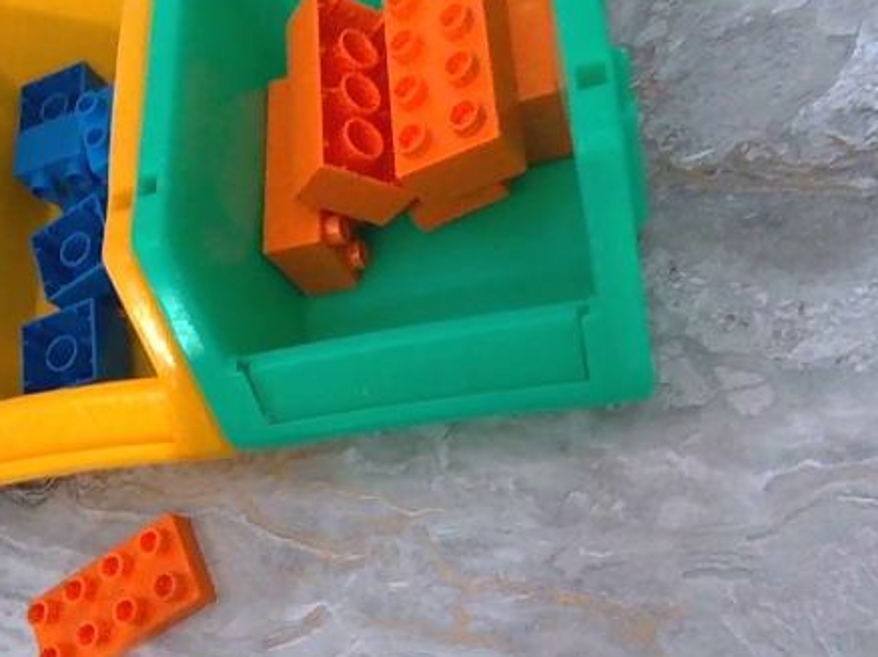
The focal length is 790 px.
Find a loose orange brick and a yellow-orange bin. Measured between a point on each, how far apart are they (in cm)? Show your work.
Loose orange brick: pixel (121, 597), depth: about 25.3 cm
Yellow-orange bin: pixel (9, 439), depth: about 24.8 cm
Gap across the image: about 6.2 cm
Depth gap = 25.3 - 24.8 = 0.5 cm
Distance = sqrt(gap across the image^2 + depth gap^2) = sqrt(6.2^2 + 0.5^2) = 6.2 cm
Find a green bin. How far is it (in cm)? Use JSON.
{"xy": [429, 371], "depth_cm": 20.4}
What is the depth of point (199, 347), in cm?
20.8
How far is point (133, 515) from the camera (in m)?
0.27
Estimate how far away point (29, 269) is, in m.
0.31
